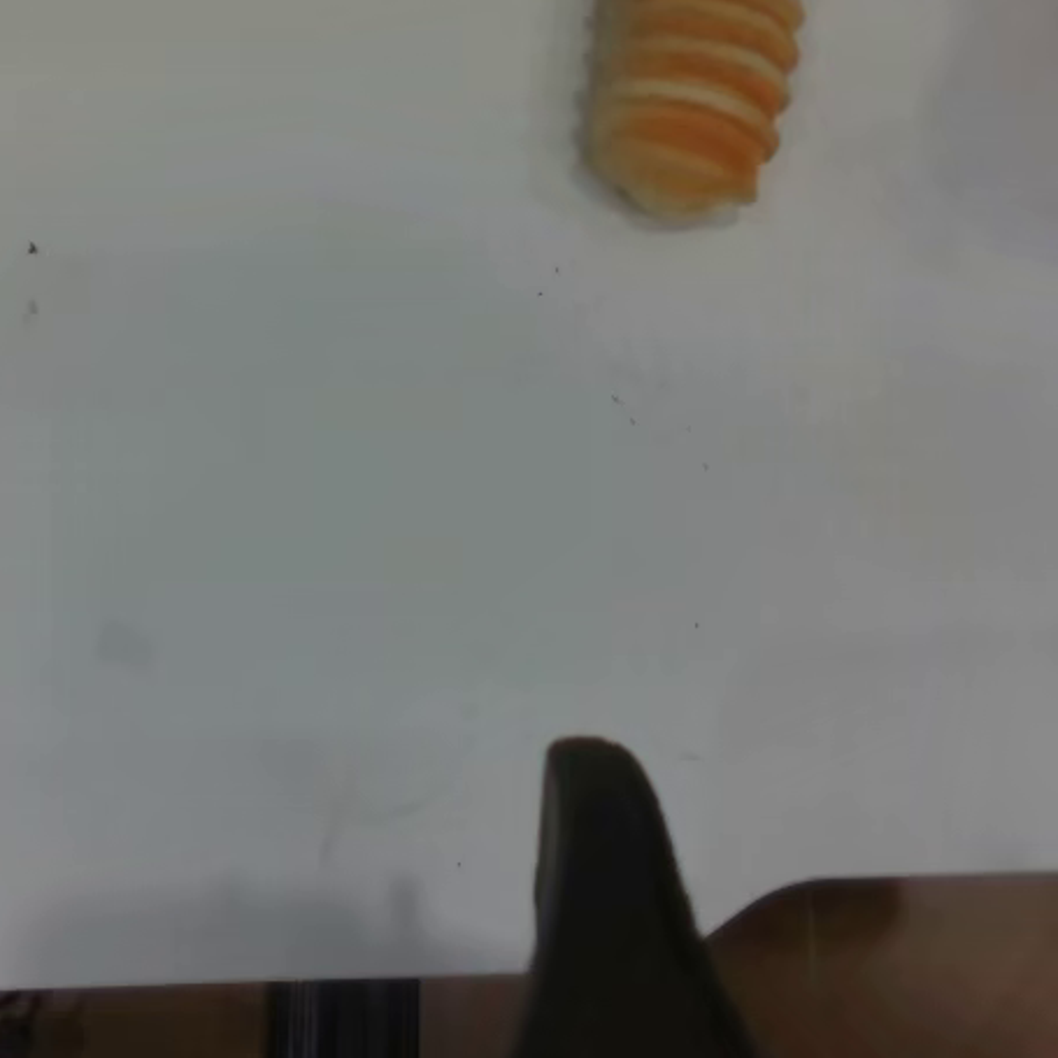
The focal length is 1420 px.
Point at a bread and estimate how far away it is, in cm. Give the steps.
Position in the image: (698, 70)
Endpoints: (588, 68), (790, 86)
Apparent size = √((790 - 588)² + (86 - 68)²) = 203 px
Physical size ≈ 6.5 cm
Distance from the camera = focal length × physical size / apparent size = 1420 × 6.5 / 203 = 45.5 cm
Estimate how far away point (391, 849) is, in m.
0.43
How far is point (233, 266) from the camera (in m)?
0.47
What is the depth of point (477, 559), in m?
0.45
